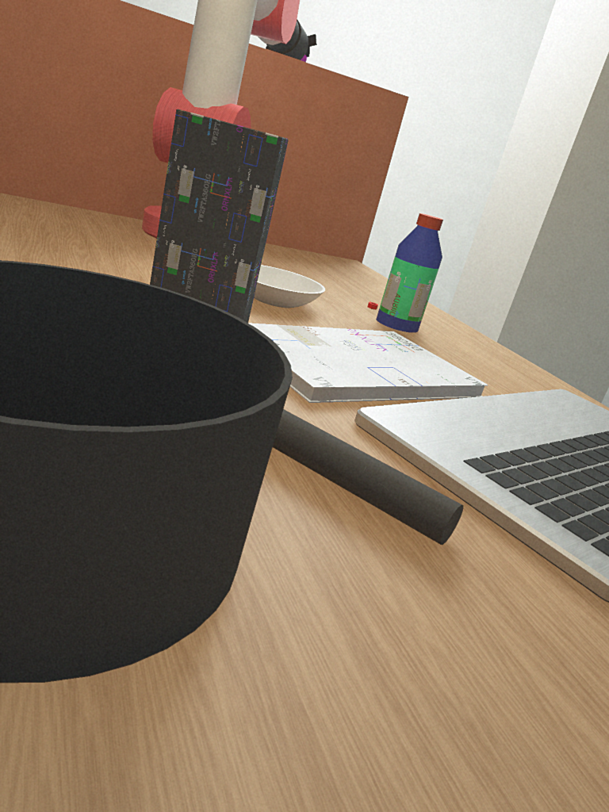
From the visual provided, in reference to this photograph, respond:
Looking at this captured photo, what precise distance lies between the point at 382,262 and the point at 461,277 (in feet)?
4.273

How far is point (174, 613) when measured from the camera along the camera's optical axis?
21.9cm

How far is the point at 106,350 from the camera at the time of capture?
0.323 meters

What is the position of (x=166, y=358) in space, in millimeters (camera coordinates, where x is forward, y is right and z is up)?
(321, -72, 25)

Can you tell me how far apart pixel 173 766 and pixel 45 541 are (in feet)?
0.258

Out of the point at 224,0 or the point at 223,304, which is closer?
the point at 223,304

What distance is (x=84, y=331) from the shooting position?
317mm

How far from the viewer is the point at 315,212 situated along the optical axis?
1.136 m

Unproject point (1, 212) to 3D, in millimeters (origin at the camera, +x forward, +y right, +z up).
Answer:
(822, -404, 258)

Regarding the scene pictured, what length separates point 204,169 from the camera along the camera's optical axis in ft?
1.766

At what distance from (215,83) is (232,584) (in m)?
0.793

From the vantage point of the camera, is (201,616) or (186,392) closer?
(201,616)

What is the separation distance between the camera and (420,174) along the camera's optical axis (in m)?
2.708

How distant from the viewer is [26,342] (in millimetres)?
308

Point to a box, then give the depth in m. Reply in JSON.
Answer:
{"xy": [216, 211], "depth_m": 0.550}

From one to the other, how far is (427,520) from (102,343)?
0.638ft

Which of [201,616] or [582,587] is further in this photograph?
[582,587]

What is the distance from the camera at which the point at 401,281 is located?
0.747 m

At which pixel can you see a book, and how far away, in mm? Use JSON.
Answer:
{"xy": [366, 366], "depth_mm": 552}
